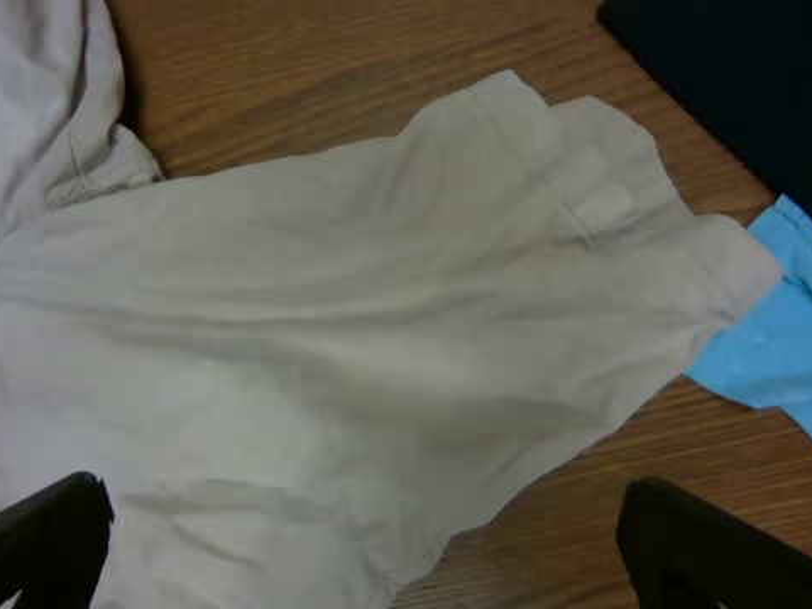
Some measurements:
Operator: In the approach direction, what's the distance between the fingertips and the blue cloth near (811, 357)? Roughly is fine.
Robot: Something like 15 centimetres.
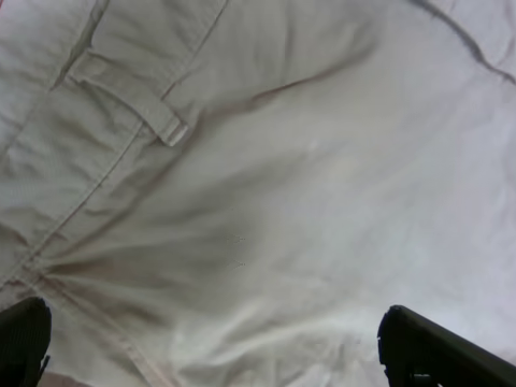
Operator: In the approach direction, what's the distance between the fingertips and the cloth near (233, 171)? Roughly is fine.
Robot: Something like 10 centimetres.
